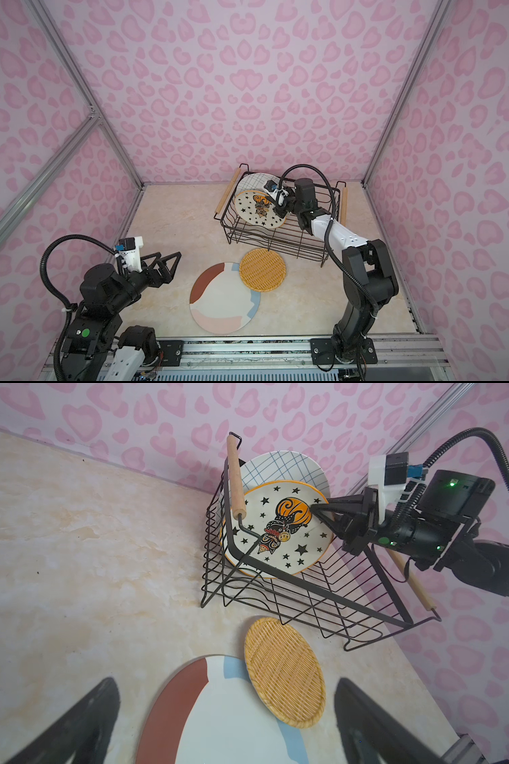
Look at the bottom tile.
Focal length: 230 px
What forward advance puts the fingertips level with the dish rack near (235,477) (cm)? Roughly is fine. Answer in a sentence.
Looking down the gripper's axis, the fingertips are behind the dish rack near (235,477) by 30 centimeters.
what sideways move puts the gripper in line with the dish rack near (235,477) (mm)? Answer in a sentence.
Measured sideways from the fingers, the position of the dish rack near (235,477) is 21 millimeters right.
